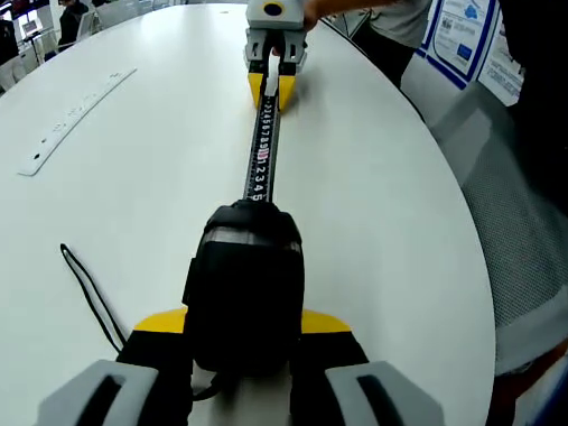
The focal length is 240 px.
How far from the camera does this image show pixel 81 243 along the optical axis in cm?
13.9

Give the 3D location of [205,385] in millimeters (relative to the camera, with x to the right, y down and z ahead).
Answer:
(-44, 108, 112)

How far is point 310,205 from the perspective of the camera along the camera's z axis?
210mm

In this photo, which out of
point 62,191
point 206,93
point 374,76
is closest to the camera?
point 62,191

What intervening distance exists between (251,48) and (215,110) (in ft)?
0.34

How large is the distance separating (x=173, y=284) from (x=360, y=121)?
1.041 feet

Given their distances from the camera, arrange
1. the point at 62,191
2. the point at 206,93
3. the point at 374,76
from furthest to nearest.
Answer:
the point at 374,76, the point at 206,93, the point at 62,191

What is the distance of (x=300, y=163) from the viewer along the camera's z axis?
0.784ft

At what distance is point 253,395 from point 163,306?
85mm

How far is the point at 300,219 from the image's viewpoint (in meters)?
0.20

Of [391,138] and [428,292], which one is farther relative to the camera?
[391,138]

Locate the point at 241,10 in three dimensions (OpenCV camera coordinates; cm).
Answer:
(-19.3, -114.3, 95.6)

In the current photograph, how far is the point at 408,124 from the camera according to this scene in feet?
1.18

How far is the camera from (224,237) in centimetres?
8.1

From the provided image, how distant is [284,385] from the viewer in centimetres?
12.3

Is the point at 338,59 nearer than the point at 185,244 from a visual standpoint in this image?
No

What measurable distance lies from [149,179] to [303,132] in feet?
0.59

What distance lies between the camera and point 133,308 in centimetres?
12.8

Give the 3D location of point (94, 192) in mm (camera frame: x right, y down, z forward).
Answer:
(-176, -18, 168)

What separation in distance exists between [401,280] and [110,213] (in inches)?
10.21

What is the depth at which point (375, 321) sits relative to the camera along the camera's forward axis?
0.526ft

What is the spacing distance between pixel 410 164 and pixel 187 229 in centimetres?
28.6

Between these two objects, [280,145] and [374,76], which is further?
[374,76]
